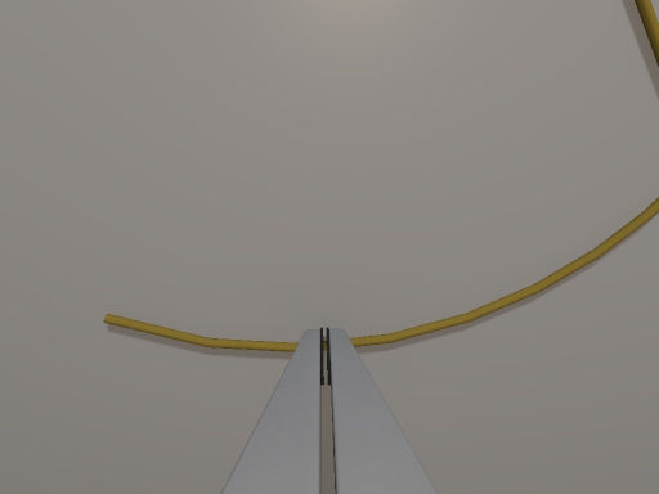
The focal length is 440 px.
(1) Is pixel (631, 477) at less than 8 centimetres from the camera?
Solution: no
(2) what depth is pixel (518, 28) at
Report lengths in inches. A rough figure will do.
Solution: roughly 5 inches
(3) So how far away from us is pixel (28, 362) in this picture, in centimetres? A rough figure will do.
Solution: roughly 16 centimetres
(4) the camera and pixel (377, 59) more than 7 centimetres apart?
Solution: yes
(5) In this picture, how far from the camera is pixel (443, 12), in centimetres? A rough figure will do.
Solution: roughly 12 centimetres
